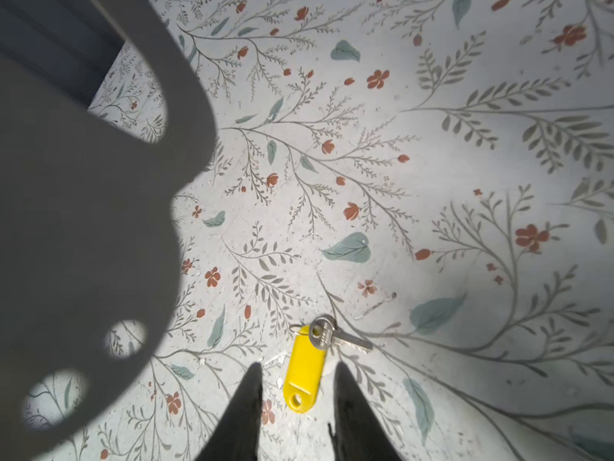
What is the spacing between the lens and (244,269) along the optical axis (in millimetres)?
214

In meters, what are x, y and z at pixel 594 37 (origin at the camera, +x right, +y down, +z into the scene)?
(0.157, -0.099, 0.149)

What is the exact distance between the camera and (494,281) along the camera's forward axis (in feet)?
0.463

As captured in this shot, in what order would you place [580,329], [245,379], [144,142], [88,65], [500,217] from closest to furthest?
1. [245,379]
2. [580,329]
3. [500,217]
4. [144,142]
5. [88,65]

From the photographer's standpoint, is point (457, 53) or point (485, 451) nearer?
point (485, 451)

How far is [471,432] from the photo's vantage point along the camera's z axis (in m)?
0.130

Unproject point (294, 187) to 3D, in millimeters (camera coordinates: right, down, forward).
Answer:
(-11, -33, 213)

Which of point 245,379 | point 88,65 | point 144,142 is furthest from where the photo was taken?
point 88,65

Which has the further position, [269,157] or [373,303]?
[269,157]

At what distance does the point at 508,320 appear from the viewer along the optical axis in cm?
13.5

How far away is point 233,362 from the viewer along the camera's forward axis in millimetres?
196

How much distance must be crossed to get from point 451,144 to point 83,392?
1.277 ft

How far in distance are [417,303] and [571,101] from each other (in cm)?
13.1

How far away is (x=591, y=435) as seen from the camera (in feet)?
0.376

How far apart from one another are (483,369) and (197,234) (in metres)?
0.231

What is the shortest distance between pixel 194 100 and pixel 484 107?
0.968ft

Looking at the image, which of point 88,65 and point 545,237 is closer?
point 545,237

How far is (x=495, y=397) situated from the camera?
0.426ft

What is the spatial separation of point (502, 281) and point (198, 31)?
1.399 feet

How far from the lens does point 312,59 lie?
241 mm

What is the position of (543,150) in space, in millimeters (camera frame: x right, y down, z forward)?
(127, -41, 146)

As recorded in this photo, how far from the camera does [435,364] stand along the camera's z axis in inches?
5.63

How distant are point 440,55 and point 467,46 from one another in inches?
0.62
